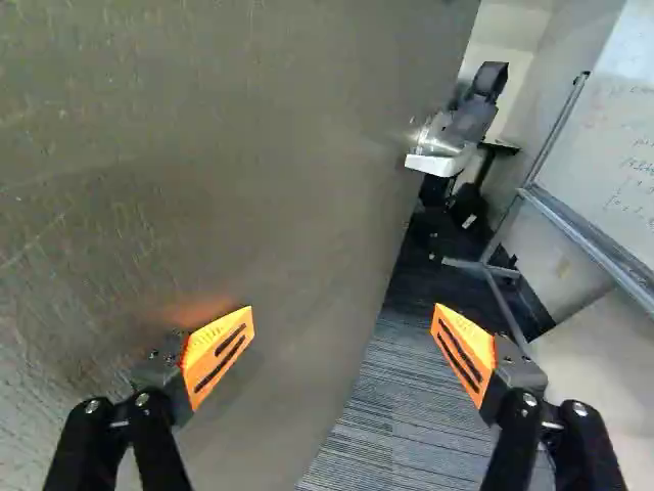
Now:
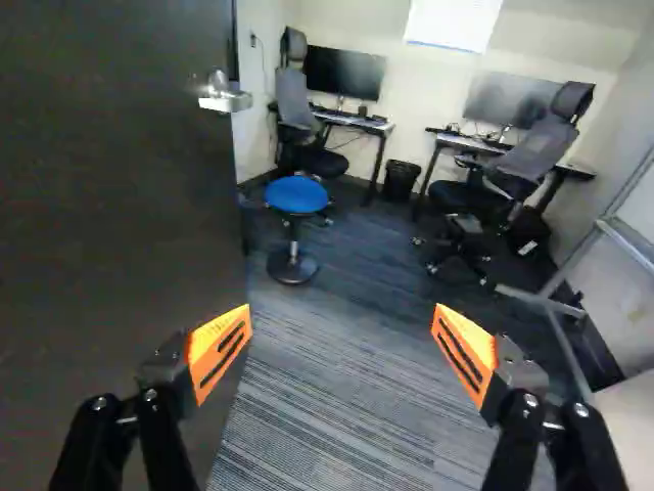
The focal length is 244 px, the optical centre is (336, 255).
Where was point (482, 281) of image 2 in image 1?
[431, 256]
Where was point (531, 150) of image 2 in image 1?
[461, 130]
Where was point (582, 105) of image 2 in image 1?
[499, 83]
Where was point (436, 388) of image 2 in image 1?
[392, 359]
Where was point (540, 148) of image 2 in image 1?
[467, 127]
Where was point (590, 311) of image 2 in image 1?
[522, 272]
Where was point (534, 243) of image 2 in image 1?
[474, 217]
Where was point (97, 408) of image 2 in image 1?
on the gripper
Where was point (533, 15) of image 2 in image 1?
out of view
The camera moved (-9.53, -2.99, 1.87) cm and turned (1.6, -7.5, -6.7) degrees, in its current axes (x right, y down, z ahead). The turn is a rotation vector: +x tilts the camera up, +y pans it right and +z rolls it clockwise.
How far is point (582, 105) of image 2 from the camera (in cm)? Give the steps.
In image 1: (499, 83)
Lens distortion: too large to triangulate
Estimated depth ≈ 130.6 cm
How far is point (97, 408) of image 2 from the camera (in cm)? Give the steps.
In image 1: it moves with the camera, so can't triangulate
Estimated depth ≈ 9.6 cm
